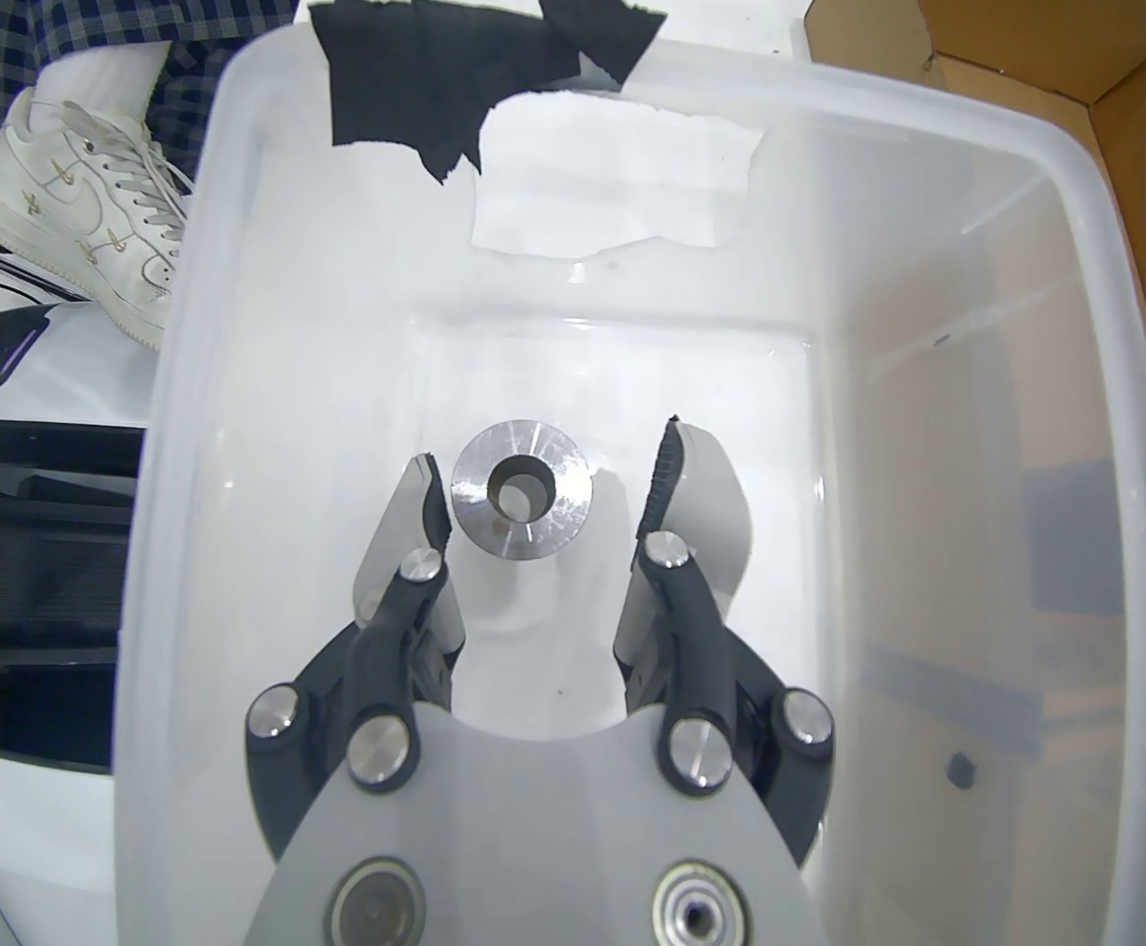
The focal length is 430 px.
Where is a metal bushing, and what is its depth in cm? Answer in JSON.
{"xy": [523, 484], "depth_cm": 12.0}
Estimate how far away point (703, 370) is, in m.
0.175
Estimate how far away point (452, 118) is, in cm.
9.2
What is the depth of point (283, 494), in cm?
12.0
